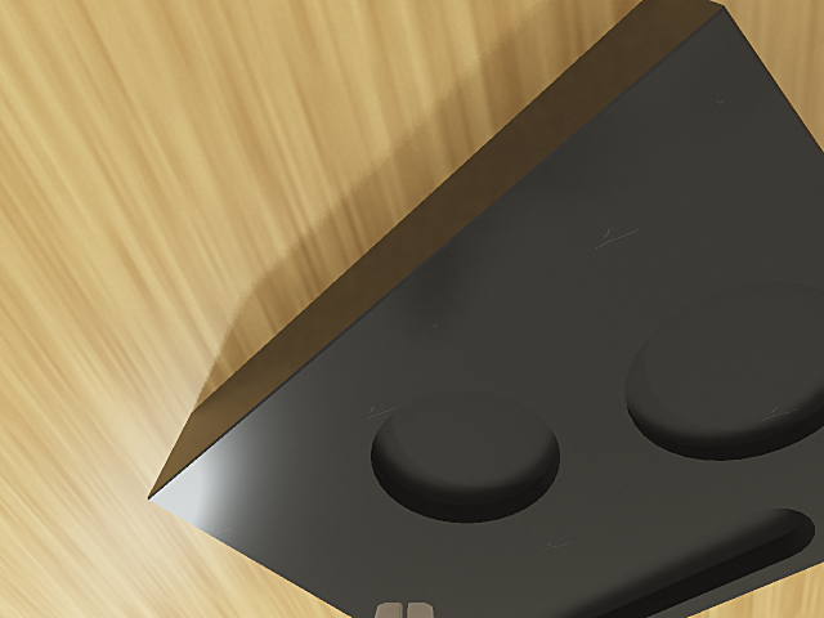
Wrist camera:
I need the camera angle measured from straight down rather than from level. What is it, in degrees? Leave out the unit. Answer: 33
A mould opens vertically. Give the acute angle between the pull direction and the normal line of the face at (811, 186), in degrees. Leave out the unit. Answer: 0
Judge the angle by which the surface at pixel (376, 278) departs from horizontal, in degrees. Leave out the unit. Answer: 90
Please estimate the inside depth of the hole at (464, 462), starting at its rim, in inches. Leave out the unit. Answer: 0.2
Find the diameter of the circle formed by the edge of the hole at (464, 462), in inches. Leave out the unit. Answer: 1.8
